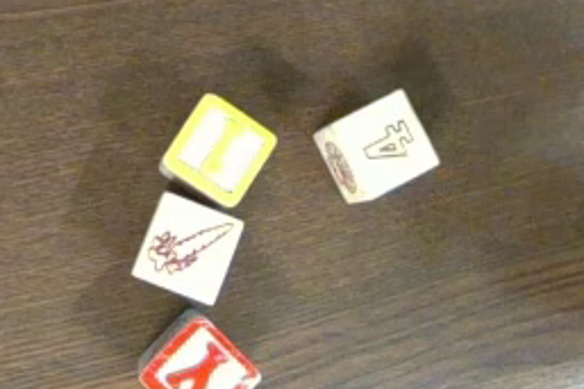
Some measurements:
(1) If the arms must not cross, with one working from the image's left and the other from its right, which object goes to the left arm, the red drawing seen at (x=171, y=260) or the plain pale cube seen at (x=378, y=149)?
Solution: The red drawing.
(2) Suppose someone rolled the red drawing directly at the plain pale cube seen at (x=378, y=149). Would it head toward the right or left of the photo?
Solution: Right.
(3) For a loop over y counting up from 0 in top-left-origin pixel coordinates, which is reached first, the red drawing or the red-bordered cube seen at (x=201, y=376)?
Solution: The red drawing.
